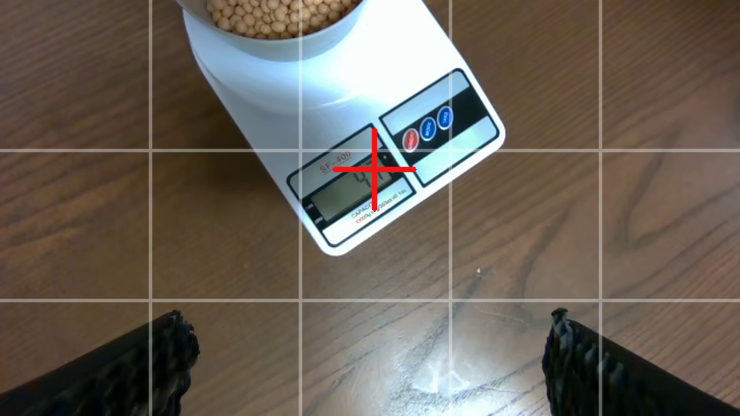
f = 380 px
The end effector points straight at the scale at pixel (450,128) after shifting 2.1 in right and 0.4 in up.
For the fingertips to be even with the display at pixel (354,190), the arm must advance 6.1 in.
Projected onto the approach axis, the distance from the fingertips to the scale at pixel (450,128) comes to 7.2 in.
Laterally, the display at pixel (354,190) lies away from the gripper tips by 0.5 in left.
